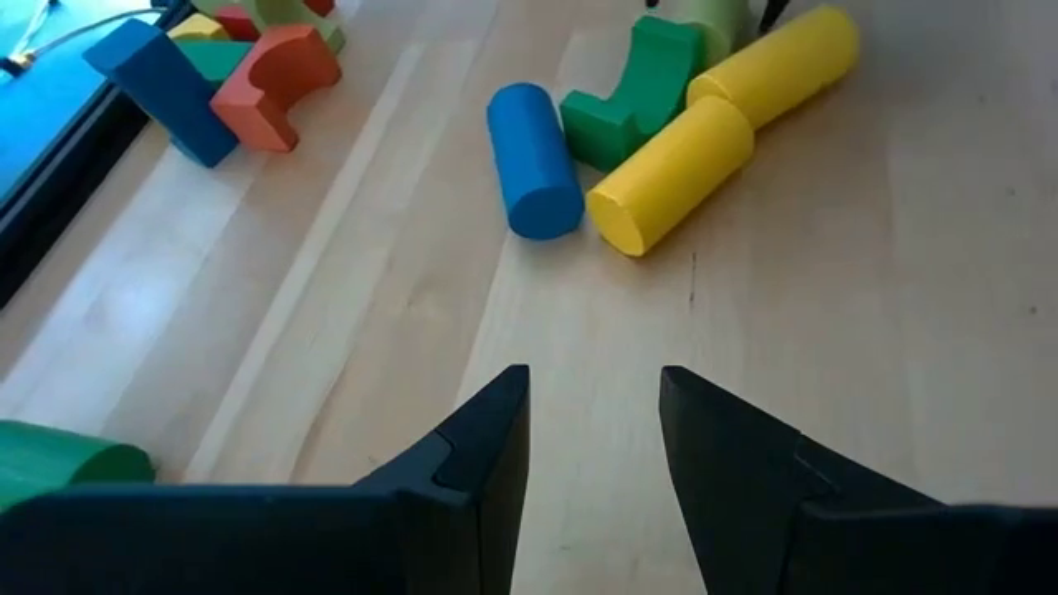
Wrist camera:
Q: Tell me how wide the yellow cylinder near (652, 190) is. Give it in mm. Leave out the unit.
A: 29
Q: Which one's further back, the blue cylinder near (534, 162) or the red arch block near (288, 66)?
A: red arch block
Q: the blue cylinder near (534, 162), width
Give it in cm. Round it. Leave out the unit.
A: 3
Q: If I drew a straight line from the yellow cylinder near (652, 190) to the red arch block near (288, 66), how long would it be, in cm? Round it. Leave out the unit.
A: 21
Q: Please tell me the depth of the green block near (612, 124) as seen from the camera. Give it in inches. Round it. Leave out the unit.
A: 8
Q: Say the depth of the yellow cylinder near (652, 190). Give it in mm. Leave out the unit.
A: 183
